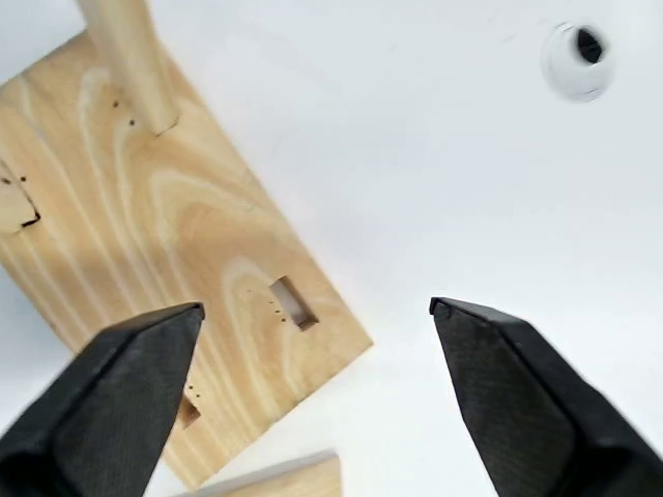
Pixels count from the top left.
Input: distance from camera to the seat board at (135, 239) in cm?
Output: 14.3 centimeters
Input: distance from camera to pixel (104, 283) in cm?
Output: 14.2 centimeters
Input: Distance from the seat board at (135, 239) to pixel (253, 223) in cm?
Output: 5.3 centimeters
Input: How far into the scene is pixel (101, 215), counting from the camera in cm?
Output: 14.1 centimeters
